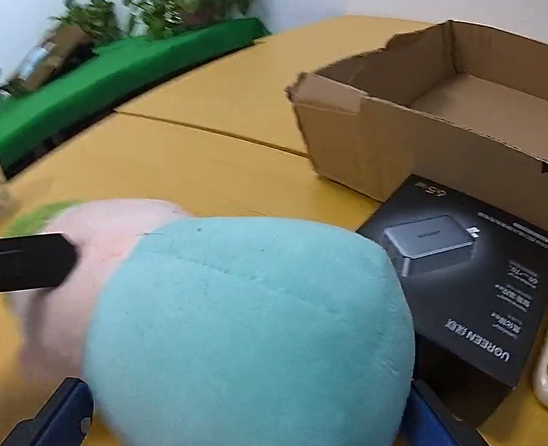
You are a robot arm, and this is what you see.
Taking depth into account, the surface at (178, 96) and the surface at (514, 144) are 45.8 cm apart.
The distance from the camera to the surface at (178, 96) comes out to 52.8 cm.
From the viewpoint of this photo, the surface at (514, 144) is 29.1 cm away.
